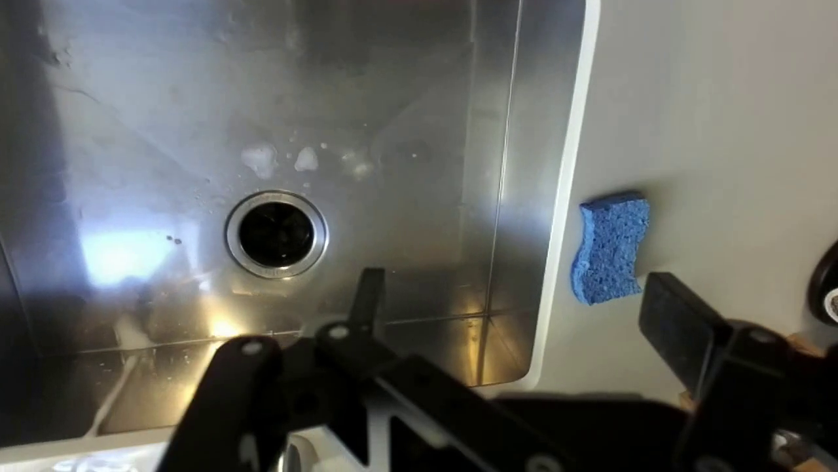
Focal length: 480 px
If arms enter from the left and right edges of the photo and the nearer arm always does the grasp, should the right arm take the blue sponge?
yes
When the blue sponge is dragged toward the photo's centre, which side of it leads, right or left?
left
